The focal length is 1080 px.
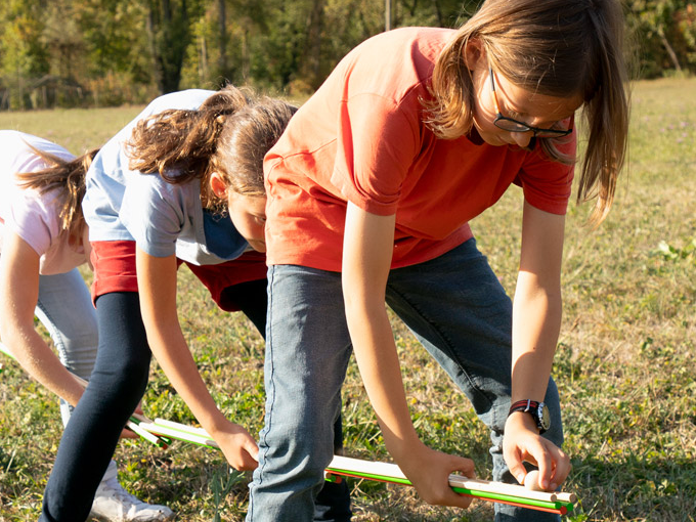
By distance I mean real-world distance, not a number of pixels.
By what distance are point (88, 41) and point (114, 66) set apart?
4.79 ft

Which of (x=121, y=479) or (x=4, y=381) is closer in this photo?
(x=121, y=479)

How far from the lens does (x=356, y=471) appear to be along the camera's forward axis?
2.59 m

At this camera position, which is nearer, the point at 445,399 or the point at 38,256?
the point at 38,256

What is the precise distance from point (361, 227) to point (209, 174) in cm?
67

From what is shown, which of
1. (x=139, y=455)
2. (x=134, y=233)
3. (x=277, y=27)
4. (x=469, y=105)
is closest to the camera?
(x=469, y=105)

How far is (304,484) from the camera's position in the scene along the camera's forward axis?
7.72 feet

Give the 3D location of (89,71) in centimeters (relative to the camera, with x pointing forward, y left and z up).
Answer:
(4546, 1081, 789)

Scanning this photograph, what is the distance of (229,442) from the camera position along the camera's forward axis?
106 inches

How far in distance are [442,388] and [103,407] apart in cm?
201

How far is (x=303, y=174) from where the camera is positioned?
240 centimetres

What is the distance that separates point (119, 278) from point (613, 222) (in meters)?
6.11

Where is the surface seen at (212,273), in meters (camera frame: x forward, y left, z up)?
(3.15, 0.40, -0.04)

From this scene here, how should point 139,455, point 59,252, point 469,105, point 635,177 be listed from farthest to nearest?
point 635,177, point 139,455, point 59,252, point 469,105

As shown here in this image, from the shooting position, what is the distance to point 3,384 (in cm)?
473

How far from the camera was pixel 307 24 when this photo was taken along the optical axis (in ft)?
144

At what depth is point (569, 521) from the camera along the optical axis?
329cm

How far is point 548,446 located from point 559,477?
71 millimetres

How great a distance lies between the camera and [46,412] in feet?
14.1

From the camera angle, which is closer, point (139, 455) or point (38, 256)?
point (38, 256)

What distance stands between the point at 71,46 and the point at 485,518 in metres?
44.2

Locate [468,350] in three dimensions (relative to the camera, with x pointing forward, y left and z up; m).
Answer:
(2.64, -0.29, -0.22)

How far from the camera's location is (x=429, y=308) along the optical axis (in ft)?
8.67
